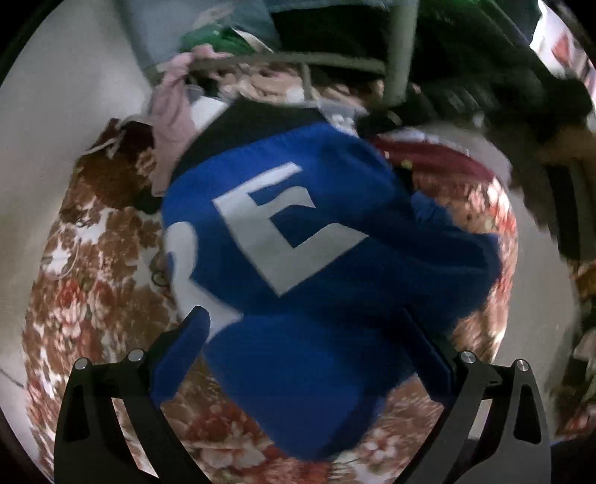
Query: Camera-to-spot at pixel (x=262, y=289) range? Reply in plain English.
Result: That's 4.7 inches.
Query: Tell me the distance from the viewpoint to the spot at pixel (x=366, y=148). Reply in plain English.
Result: 7.2 inches or so.
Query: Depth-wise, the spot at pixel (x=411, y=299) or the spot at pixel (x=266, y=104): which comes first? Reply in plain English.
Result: The nearer one is the spot at pixel (x=411, y=299).
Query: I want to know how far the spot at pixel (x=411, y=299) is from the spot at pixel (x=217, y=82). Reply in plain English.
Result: Best guess: 29.7 inches.
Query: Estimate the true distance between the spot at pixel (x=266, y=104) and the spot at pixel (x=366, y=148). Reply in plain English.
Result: They're about 4.2 inches apart.
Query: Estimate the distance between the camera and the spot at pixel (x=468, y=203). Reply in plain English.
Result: I'd estimate 13.4 inches.
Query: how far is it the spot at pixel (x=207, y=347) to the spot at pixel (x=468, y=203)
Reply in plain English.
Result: My estimate is 17.8 inches.
